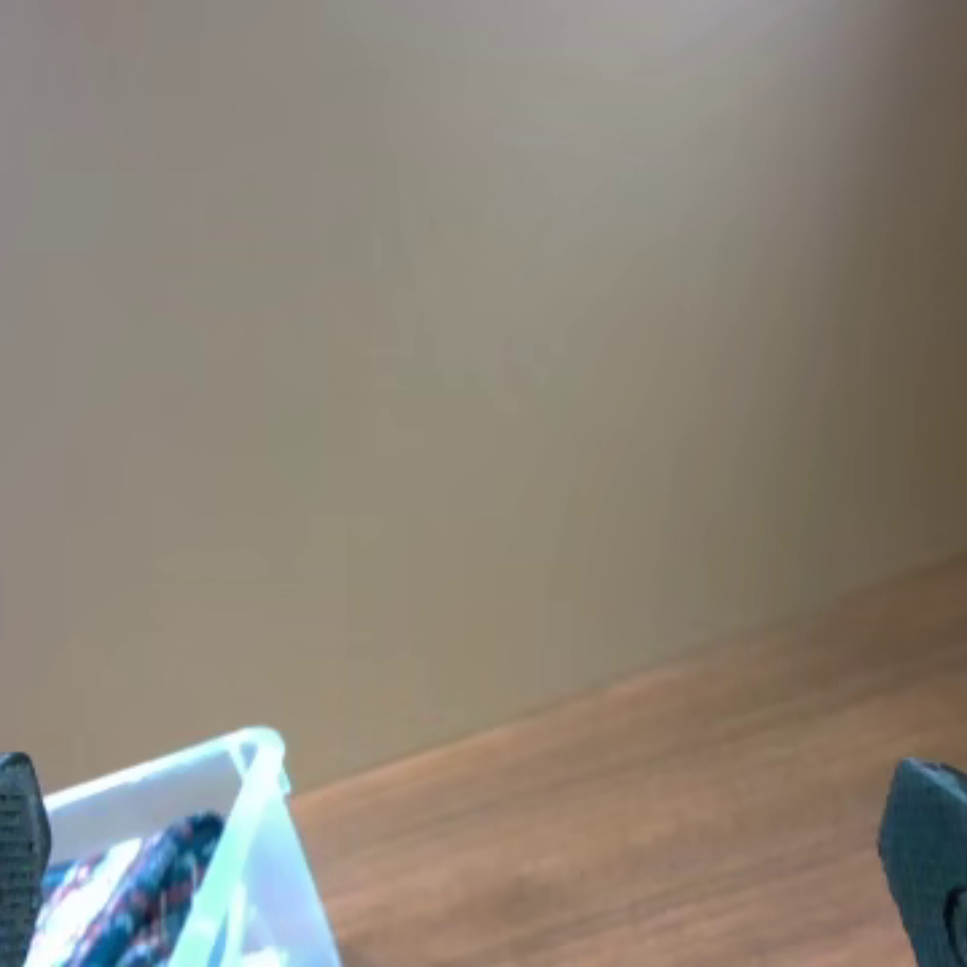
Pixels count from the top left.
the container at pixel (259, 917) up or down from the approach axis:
down
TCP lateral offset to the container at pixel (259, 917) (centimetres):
left: 9.9
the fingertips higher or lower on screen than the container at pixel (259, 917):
higher
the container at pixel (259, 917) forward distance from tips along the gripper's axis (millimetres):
188
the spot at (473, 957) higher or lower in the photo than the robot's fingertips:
lower
